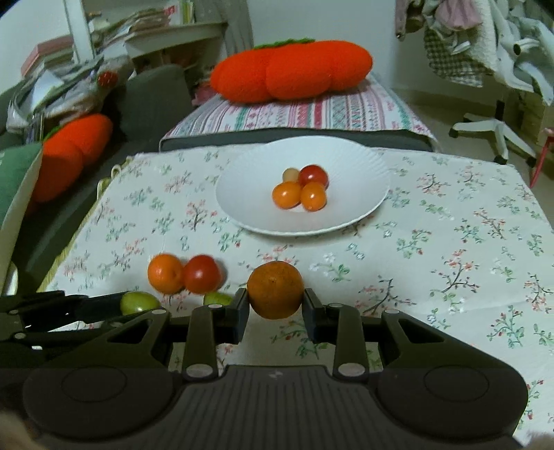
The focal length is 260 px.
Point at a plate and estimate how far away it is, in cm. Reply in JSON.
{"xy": [356, 171], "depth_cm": 31.8}
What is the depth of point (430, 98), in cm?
142.6
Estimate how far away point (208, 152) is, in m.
0.452
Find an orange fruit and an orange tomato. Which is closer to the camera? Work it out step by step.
Orange fruit: pixel (276, 285), depth ≈ 13.4 cm
Orange tomato: pixel (312, 196), depth ≈ 29.0 cm
Comparison: 13.4 < 29.0
Closer to the camera: orange fruit
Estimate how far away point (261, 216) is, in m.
0.295
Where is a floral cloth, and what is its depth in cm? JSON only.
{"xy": [456, 249], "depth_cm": 23.8}
